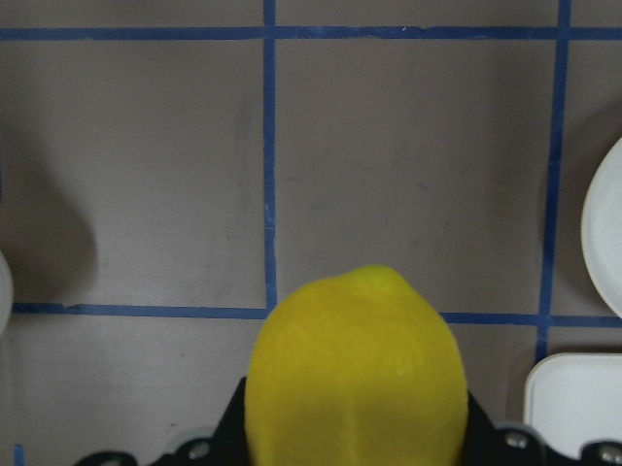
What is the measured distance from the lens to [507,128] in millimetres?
371

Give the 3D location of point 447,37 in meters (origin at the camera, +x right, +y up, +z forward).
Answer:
(0.109, 0.159, 0.363)

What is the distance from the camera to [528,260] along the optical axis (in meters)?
0.39

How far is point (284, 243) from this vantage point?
1.293ft

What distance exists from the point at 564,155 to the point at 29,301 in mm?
487

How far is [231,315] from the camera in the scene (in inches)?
15.98

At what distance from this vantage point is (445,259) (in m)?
0.39

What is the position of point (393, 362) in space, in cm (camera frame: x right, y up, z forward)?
(2.4, -3.8, 13.4)

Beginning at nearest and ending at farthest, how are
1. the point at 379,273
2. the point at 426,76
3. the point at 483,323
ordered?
the point at 379,273 → the point at 426,76 → the point at 483,323

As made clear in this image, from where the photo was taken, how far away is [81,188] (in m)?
0.40

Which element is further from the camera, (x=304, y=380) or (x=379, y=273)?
(x=379, y=273)

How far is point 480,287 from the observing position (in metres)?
0.39

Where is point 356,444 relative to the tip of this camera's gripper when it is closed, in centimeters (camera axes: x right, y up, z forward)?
(0.1, -0.4, -2.8)

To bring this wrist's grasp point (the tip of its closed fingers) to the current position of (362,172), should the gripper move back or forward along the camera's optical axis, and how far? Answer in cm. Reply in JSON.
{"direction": "forward", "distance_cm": 22.2}

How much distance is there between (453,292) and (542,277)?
0.08 m

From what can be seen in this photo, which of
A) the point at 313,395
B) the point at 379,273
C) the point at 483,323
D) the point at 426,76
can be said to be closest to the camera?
the point at 313,395

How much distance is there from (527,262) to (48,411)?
462mm

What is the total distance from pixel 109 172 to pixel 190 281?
118 mm

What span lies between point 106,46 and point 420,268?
0.33 m

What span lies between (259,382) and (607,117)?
0.37 meters

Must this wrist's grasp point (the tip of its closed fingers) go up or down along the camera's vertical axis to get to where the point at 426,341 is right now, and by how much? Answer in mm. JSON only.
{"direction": "up", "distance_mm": 24}

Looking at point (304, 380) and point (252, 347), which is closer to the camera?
point (304, 380)

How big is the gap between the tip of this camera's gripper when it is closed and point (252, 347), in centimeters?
26.1

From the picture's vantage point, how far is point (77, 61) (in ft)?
1.24

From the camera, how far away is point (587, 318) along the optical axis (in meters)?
0.39

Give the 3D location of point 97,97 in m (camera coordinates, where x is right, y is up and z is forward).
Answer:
(-0.182, 0.117, 0.383)

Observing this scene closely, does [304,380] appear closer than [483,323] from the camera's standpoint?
Yes
